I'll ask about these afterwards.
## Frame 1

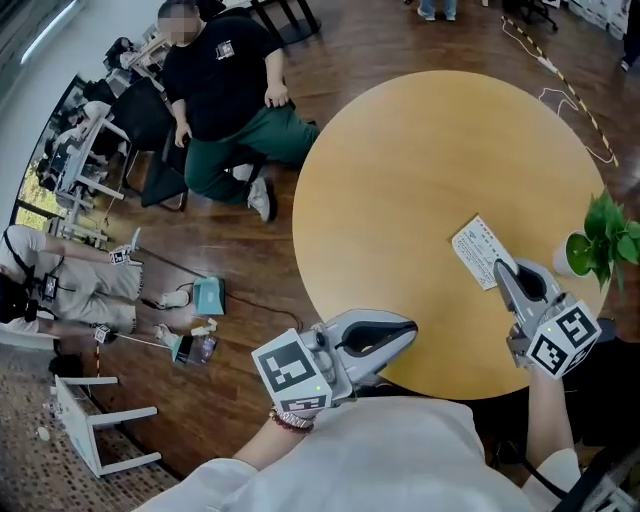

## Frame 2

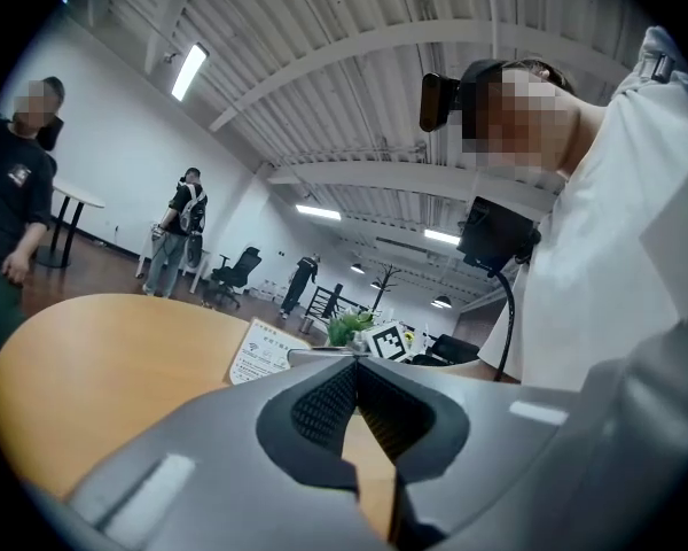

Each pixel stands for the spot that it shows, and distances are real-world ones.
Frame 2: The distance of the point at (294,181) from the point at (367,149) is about 1.96 metres.
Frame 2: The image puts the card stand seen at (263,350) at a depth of 0.25 metres.
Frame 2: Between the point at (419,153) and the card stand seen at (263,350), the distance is 2.77 metres.
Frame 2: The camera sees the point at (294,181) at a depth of 3.59 metres.
